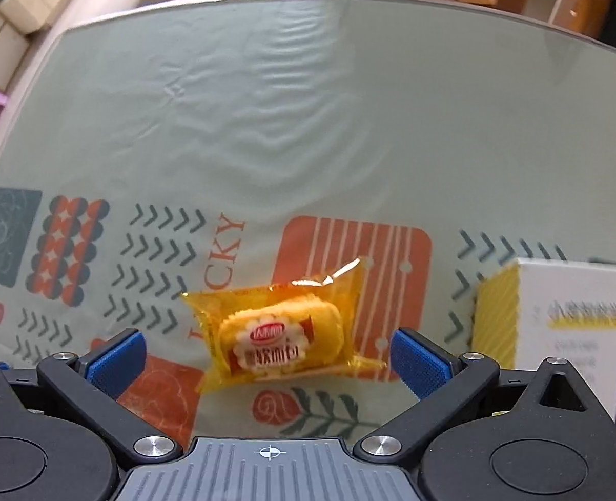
Distance of the patterned tablecloth located at (x=273, y=125) from the lens in cm? Answer: 28.8 centimeters.
From this vantage point, how far off is point (x=185, y=429) in cm? Answer: 23.7 centimeters.
Give the depth of the yellow wrapped bread snack located at (x=279, y=338) relative to the camera. In cm, please. Answer: 20.8 centimeters.
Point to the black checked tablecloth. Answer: No black checked tablecloth in view, so I can't say.
Which object has the greater depth, point (x=545, y=319) or point (x=582, y=251)? Answer: Point (x=582, y=251).
